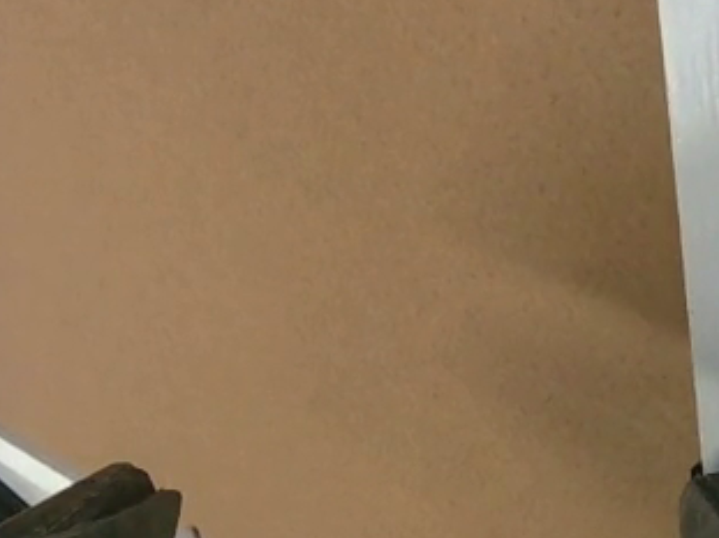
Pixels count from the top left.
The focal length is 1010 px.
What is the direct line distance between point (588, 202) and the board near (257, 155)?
Around 8.6 centimetres.
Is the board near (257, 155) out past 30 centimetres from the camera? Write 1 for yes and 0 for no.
0
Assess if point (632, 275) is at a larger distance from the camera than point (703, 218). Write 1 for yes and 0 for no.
1
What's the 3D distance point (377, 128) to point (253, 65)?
Around 3.6 centimetres.
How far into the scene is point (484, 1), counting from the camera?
Around 15.5 centimetres.
